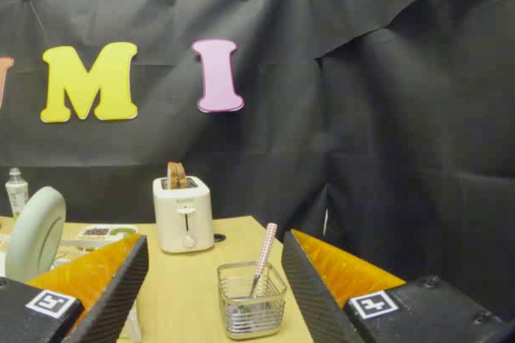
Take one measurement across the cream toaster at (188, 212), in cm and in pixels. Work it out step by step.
True span: about 11.8 cm
Edges: (155, 216), (210, 211)
Span in pixels = sqrt((210 - 155)^2 + (216 - 211)^2) = 55 px
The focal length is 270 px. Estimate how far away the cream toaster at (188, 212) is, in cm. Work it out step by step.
Depth = focal length * true span / span in pixels = 270 * 11.8 / 55 = 57.9 cm
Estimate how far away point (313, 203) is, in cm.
104.7
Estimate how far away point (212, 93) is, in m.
0.965
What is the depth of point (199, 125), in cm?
94.9
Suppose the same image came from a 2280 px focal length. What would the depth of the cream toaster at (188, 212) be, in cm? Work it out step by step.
Depth = focal length * true span / span in pixels = 2280 * 11.8 / 55 = 489.2 cm
